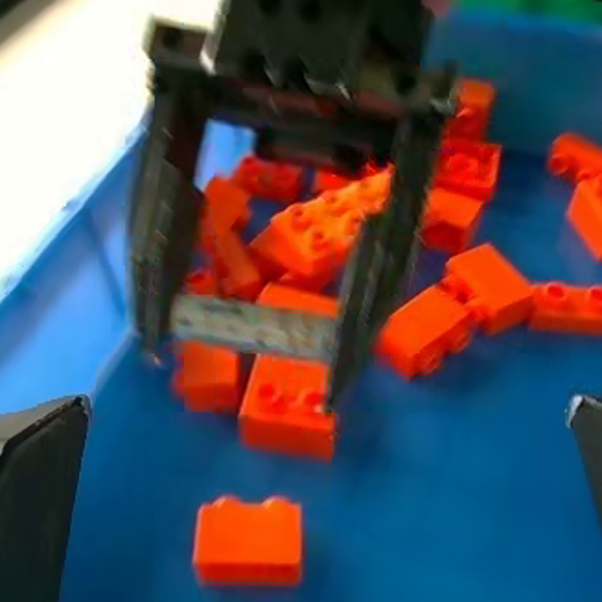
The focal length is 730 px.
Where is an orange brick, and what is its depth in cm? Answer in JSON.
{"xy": [249, 544], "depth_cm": 20.3}
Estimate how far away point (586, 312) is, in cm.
25.7
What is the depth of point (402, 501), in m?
0.224
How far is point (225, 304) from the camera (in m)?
0.188
